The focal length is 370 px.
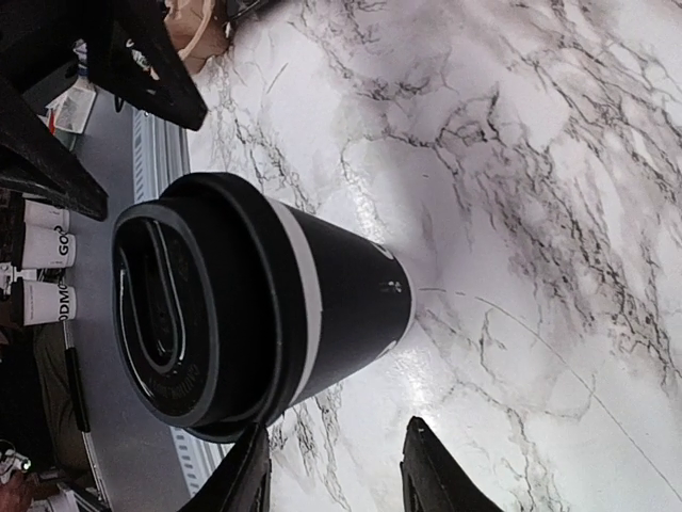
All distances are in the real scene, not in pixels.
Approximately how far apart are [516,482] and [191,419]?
0.514 feet

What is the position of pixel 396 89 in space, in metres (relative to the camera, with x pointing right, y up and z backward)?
(0.038, 0.096, -0.199)

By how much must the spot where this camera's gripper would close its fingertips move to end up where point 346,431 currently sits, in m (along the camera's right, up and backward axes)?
(0.008, -0.055, -0.109)

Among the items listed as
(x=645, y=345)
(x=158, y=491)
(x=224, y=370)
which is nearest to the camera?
(x=224, y=370)

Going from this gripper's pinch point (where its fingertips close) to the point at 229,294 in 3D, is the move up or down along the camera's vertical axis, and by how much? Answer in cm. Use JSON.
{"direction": "up", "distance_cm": 4.2}

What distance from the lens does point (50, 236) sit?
20.62 inches

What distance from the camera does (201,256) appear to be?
3.30 inches

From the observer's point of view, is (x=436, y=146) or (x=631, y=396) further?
(x=436, y=146)

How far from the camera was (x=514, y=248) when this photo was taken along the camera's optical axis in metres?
0.157

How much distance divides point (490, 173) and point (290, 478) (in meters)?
0.234

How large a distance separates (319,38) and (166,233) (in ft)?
0.697

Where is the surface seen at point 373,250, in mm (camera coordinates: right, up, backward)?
(18, 1, -161)

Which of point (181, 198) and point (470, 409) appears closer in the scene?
point (181, 198)

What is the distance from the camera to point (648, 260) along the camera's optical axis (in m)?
0.119

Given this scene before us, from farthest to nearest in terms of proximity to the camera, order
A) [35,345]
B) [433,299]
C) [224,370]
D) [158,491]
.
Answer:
[35,345]
[158,491]
[433,299]
[224,370]

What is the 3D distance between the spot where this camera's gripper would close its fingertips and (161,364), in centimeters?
5.8

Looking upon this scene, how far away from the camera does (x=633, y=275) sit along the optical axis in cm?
12.3

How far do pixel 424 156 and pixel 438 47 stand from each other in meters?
0.068

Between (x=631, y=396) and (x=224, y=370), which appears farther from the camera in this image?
(x=631, y=396)

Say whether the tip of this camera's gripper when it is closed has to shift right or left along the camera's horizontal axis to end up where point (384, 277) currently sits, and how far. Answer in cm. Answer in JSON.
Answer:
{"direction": "right", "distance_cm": 2.0}

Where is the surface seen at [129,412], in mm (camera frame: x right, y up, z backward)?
(-260, -204, -393)

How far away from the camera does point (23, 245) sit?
47.3cm

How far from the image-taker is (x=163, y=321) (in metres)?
0.105

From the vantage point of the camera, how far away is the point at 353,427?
0.659ft

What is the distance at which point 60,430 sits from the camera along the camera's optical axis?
656 millimetres

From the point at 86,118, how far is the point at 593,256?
82.3 centimetres

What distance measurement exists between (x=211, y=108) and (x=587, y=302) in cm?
32.5
